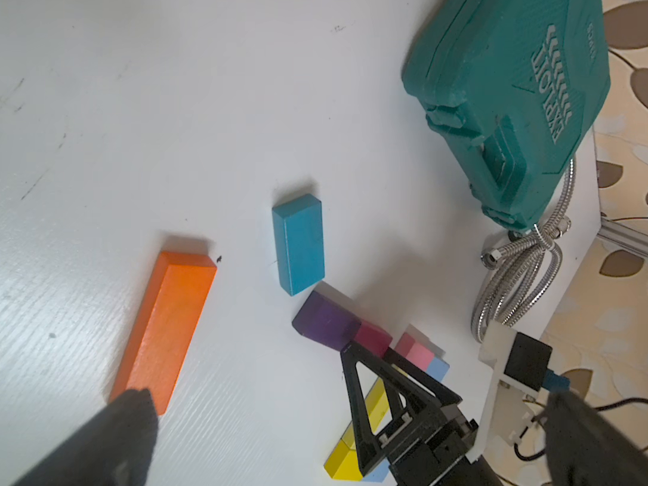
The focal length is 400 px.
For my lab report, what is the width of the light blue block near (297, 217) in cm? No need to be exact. 3 centimeters, roughly.
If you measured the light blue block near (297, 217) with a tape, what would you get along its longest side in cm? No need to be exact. It measures roughly 6 centimeters.
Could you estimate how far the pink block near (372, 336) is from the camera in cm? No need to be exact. It's roughly 34 centimeters from the lens.
